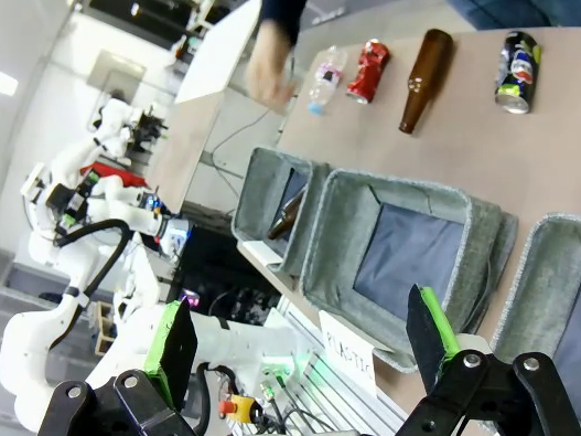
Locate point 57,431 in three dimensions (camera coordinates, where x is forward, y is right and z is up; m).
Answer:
(0.077, -0.057, -0.052)

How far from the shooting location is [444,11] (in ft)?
6.393

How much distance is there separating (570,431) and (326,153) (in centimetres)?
83.2

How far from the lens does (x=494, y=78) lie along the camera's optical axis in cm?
54.2

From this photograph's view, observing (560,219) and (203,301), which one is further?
(203,301)

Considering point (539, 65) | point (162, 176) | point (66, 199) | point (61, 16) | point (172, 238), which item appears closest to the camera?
point (539, 65)

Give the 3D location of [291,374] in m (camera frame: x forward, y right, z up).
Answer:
(0.932, 0.003, -0.381)

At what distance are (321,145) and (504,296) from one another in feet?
1.889

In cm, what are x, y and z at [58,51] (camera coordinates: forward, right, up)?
(437.1, -303.9, 217.8)

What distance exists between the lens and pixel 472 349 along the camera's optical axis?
0.107 meters

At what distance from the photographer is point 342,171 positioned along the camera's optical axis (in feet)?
2.021

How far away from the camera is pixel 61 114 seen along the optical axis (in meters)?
4.634

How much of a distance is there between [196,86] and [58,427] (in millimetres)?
2457

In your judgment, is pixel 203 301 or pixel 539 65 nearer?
pixel 539 65

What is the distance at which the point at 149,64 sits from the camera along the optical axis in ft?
16.045

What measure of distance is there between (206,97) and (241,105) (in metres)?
0.481

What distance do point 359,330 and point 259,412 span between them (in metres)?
0.596

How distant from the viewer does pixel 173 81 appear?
16.685ft

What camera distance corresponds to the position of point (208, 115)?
1869mm

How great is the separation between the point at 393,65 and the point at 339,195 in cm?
32.5

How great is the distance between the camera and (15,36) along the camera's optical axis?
131.65 inches

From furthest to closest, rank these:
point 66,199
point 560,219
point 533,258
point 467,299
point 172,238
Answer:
point 172,238 > point 66,199 > point 467,299 > point 533,258 > point 560,219

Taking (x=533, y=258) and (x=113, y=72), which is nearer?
(x=533, y=258)
